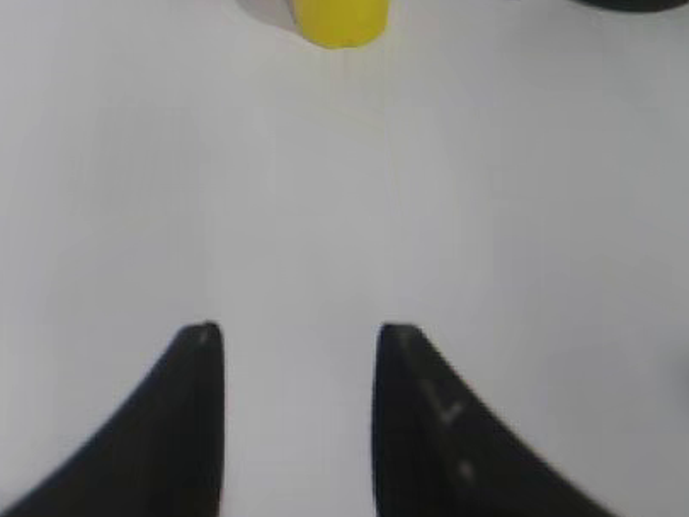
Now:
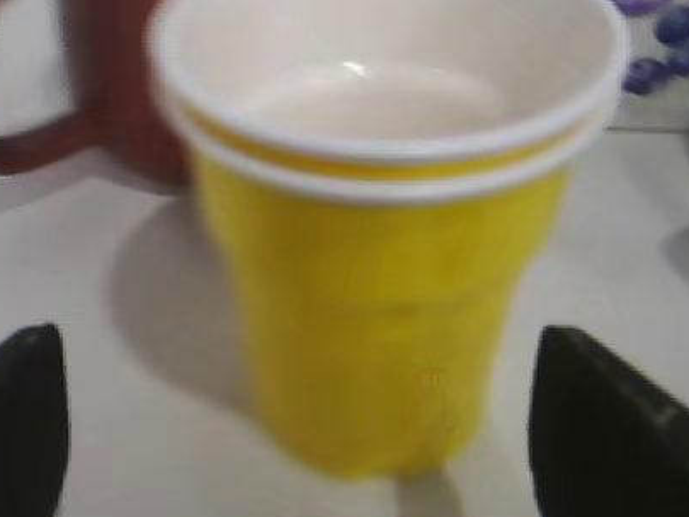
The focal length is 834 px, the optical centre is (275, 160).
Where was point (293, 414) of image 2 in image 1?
[311, 23]
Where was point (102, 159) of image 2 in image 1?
out of view
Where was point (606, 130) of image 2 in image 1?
out of view
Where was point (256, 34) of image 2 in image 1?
out of view
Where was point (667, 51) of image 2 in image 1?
out of view
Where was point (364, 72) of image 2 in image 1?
out of view
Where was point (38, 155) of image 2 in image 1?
out of view
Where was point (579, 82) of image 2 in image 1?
out of view
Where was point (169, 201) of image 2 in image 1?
out of view
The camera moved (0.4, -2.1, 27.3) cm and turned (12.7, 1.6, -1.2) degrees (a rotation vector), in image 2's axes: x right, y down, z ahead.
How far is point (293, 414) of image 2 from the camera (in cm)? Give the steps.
In image 1: (311, 23)
Lens distortion: small
With the camera's turn undone = (311, 23) rotated by (-12.7, -1.6, 1.2) degrees = (288, 210)
Shift in y = 210 - 414 = -204 px
Pixels from centre = 210 - 160 = 50 px
Depth = (focal length * move down - pixels from centre * move ahead) / shift = (834 * (-2.1) - 50 * 27.3) / (-204) = (-1751.4 - 1365) / (-204) = -3116.4 / (-204) = 15.3 cm
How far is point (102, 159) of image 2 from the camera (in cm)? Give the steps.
In image 1: out of view, so can't triangulate
Estimated depth ~ 24.1 cm
